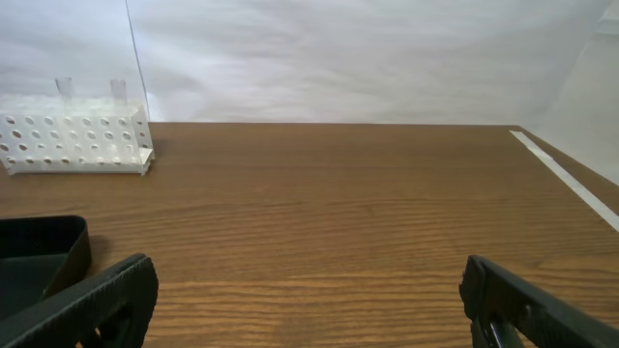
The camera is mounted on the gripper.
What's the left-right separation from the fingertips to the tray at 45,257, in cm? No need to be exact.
left 27 centimeters
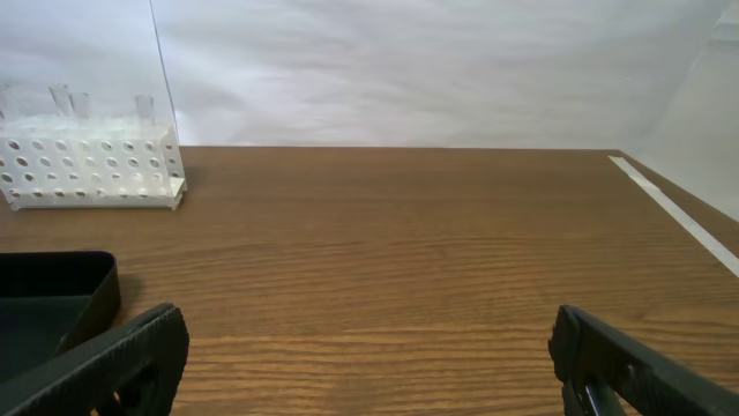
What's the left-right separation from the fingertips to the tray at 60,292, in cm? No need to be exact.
left 27 centimeters
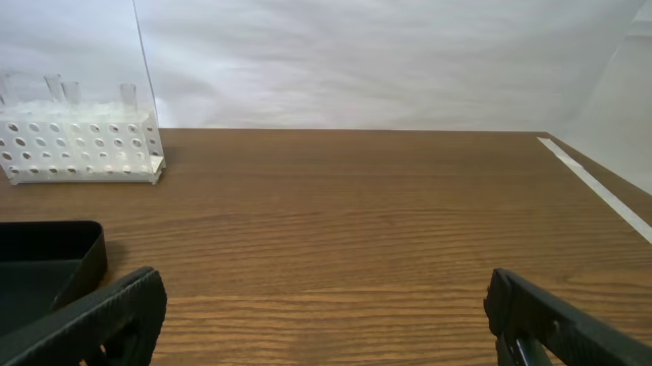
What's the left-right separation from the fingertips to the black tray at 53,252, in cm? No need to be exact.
left 26 centimeters
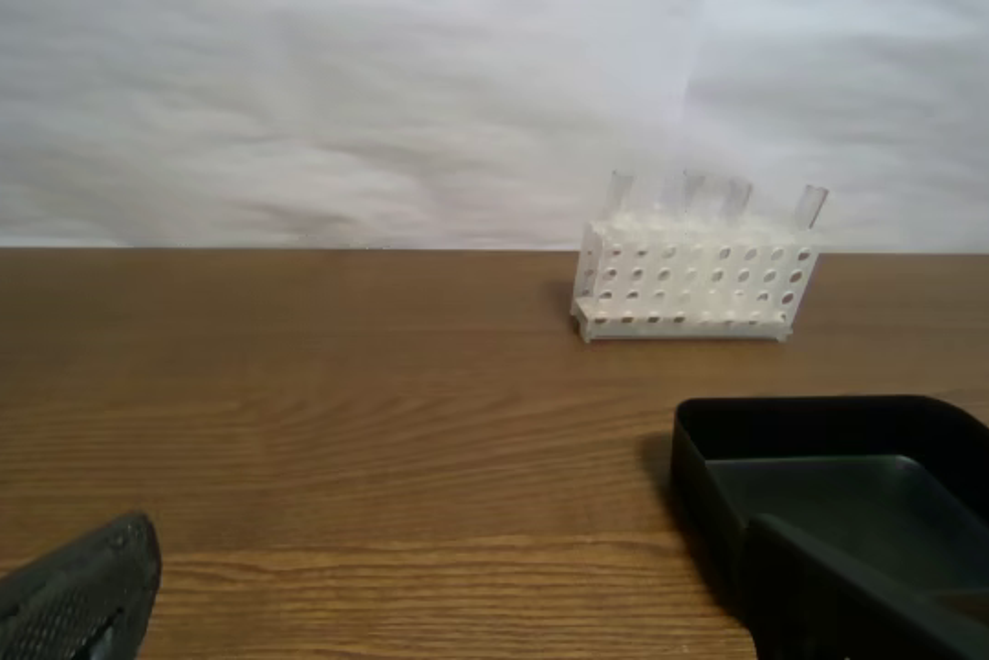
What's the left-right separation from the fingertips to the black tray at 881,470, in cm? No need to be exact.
right 26 centimeters
